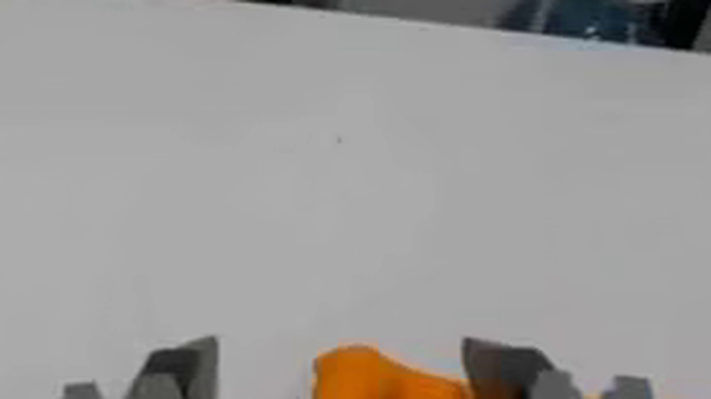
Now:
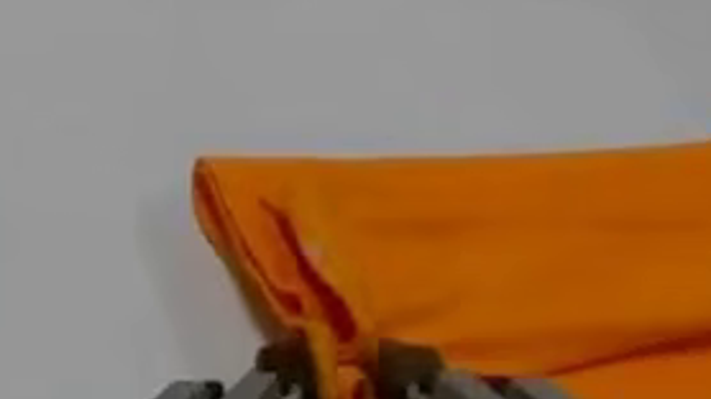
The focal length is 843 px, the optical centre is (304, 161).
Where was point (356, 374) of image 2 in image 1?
out of view
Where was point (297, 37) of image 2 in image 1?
out of view
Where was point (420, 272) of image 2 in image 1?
out of view
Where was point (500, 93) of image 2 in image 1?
out of view
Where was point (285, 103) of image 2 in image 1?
out of view
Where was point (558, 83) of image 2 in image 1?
out of view
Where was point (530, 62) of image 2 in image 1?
out of view
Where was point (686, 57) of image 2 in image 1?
out of view
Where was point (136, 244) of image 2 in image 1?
out of view
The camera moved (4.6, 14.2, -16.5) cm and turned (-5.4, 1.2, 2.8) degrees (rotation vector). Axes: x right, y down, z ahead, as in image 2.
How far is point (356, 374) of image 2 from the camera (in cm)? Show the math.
In image 1: out of view, so can't triangulate
Estimated depth ≈ 23.6 cm
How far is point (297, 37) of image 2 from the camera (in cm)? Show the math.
In image 1: out of view, so can't triangulate
Estimated depth ≈ 35.5 cm
